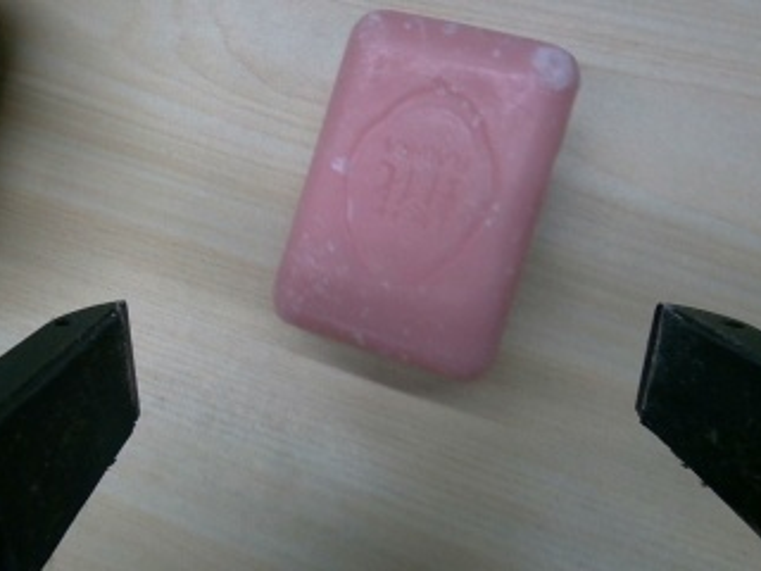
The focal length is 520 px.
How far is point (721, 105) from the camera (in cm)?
12.5
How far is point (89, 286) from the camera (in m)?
0.16
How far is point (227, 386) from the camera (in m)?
0.15
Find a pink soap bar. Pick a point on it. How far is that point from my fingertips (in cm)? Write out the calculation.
Where the fingertips would meet: pixel (380, 315), depth ≈ 11.2 cm
Pink soap bar: pixel (450, 105), depth ≈ 10.9 cm
Forward = object depth - fingertip depth = 10.9 - 11.2 = -0.3 cm
Right of the fingertips ≈ 1.5 cm
Down from the fingertips ≈ -4.4 cm
Distance = sqrt(forward^2 + right^2 + down^2) = sqrt((-0.3)^2 + 1.5^2 + (-4.4)^2) = 4.7 cm
